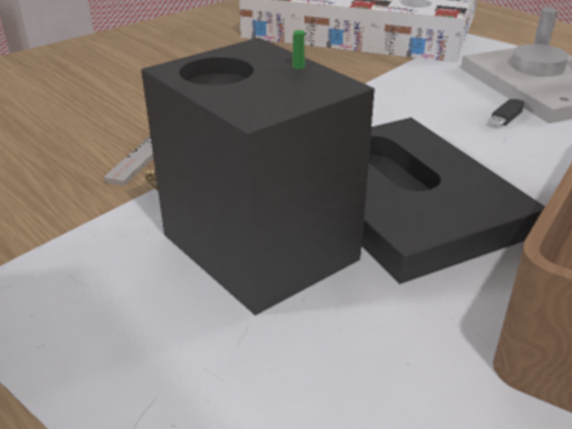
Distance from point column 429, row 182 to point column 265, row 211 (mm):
122
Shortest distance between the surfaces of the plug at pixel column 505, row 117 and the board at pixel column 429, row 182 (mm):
51
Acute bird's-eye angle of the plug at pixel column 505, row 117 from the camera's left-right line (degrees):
51
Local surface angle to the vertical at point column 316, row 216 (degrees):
0
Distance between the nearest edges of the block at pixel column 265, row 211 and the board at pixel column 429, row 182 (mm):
5
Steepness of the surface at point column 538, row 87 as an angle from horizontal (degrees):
0
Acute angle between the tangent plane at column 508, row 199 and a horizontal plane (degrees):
0
